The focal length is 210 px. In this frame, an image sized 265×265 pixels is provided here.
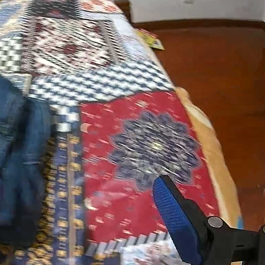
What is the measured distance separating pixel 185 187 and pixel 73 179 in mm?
132

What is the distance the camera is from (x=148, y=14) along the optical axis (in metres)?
1.362

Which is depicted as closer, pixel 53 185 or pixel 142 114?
pixel 53 185

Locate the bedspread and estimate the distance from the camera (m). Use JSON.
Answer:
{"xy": [134, 136], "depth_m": 0.272}

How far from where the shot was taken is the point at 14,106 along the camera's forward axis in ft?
0.780

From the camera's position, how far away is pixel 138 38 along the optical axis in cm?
46.8

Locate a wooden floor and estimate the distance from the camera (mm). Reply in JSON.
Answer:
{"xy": [237, 75], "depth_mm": 1192}

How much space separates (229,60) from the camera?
127.0 centimetres

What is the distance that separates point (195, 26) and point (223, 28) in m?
0.271

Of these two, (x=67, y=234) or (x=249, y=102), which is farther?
(x=249, y=102)

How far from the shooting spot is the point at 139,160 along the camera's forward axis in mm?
248

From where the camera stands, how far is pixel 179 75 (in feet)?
3.846

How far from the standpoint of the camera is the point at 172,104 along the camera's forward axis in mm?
313

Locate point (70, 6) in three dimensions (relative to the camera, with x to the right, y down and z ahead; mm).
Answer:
(-156, -359, 505)

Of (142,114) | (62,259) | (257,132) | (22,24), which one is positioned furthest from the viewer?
(257,132)

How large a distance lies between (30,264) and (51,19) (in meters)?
0.531

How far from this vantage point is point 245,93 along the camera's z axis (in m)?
1.104

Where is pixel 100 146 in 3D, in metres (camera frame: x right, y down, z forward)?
(-0.041, 0.018, 0.266)

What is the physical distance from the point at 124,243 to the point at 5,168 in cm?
15.2
